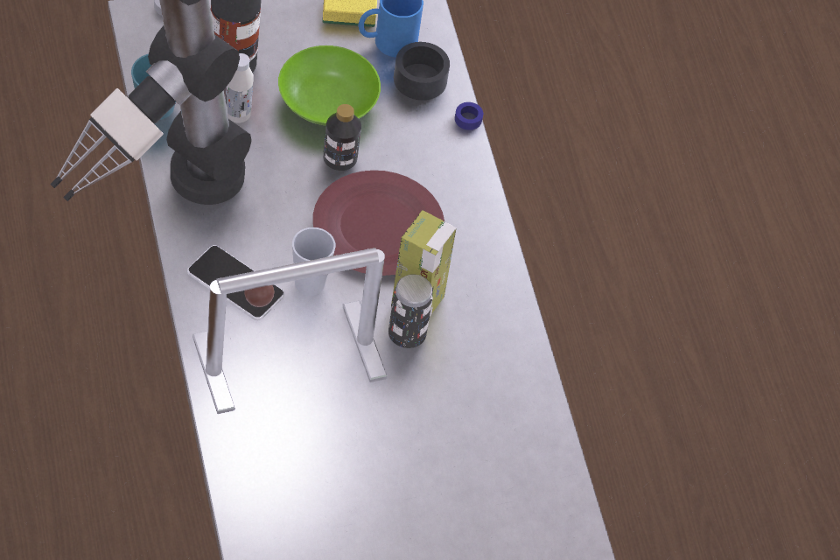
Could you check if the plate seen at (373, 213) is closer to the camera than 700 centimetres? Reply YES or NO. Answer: YES
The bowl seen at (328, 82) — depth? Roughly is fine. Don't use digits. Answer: Four hundred seventy-eight centimetres
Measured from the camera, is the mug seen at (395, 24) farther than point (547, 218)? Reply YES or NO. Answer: NO
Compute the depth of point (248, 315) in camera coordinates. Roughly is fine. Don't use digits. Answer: Four hundred forty-six centimetres
